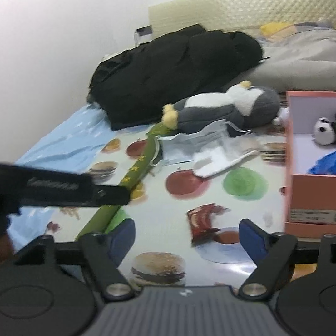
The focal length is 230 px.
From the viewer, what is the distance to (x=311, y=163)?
17.08 inches

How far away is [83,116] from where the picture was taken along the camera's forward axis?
3.575ft

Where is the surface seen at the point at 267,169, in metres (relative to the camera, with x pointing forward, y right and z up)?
(0.462, 0.211, -0.002)

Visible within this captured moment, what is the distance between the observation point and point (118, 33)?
2.142 m

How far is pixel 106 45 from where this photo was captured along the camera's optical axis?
6.705ft

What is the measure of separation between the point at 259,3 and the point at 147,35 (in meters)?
1.130

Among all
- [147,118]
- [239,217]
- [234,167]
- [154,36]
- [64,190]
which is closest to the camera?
[64,190]

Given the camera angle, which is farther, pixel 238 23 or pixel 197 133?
pixel 238 23

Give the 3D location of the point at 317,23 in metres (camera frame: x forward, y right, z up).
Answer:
(1.079, 0.972, 0.973)

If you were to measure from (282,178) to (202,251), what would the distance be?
223mm

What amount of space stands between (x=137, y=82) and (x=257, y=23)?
151.4 cm

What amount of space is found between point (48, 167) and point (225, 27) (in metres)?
1.824

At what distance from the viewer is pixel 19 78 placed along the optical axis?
123.0 cm

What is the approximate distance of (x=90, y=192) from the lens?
0.534ft

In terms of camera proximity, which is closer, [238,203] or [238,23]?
[238,203]

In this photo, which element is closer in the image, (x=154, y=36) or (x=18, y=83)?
(x=18, y=83)

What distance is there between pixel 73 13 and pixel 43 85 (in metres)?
0.766

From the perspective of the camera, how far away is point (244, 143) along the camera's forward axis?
526 millimetres

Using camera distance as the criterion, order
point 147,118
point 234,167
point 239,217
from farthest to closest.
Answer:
1. point 147,118
2. point 234,167
3. point 239,217

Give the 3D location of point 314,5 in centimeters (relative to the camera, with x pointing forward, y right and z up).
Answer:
(127.4, 117.5, 136.7)

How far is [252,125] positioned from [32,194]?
0.562 metres

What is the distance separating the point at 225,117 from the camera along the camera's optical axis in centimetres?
55.8

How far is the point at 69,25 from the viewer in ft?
5.158
